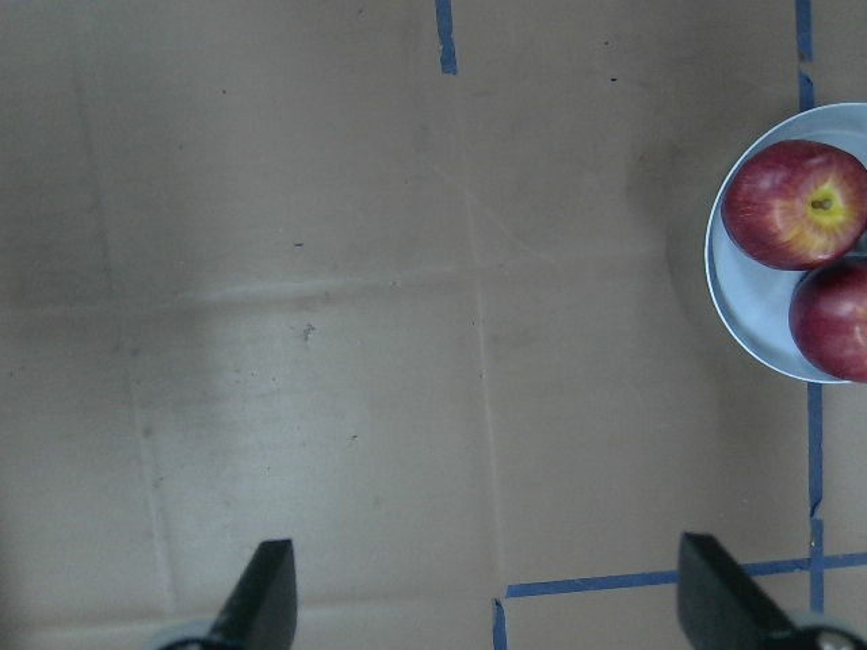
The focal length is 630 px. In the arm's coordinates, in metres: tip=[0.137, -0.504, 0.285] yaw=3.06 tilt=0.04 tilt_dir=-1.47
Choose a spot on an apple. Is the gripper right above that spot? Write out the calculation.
Apple: pixel (795, 199)
Spot straight below the gripper: (460, 382)
Offset right in the image ≈ 0.191 m
Offset up in the image ≈ 0.114 m
Image right, in the arm's axes = (cos(yaw), sin(yaw)) = (cos(3.06), sin(3.06)) = (-0.997, 0.082)
Image up, in the arm's axes = (-sin(yaw), cos(yaw)) = (-0.082, -0.997)
Move = offset right · image right + offset up · image up = 0.191 · (-0.997, 0.082) + 0.114 · (-0.082, -0.997) = (-0.200, -0.098) m
New position = tip + move = (0.137, -0.504) + (-0.200, -0.098) = (-0.063, -0.602) m
Length of the move = √((-0.200)² + (-0.098)²) = 0.223 m
Lined up (within 0.02 m)? 0.223 ≥ 0.02, so no
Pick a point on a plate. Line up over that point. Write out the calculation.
Plate: pixel (751, 294)
Spot straight below the gripper: (460, 382)
Offset right in the image ≈ 0.200 m
Offset up in the image ≈ 0.059 m
Image right, in the arm's axes = (cos(yaw), sin(yaw)) = (cos(3.06), sin(3.06)) = (-0.997, 0.082)
Image up, in the arm's axes = (-sin(yaw), cos(yaw)) = (-0.082, -0.997)
Move = offset right · image right + offset up · image up = 0.200 · (-0.997, 0.082) + 0.059 · (-0.082, -0.997) = (-0.204, -0.042) m
New position = tip + move = (0.137, -0.504) + (-0.204, -0.042) = (-0.067, -0.546) m
Length of the move = √((-0.204)² + (-0.042)²) = 0.208 m
Already lined up (within 0.02 m)? 0.208 ≥ 0.02, so no
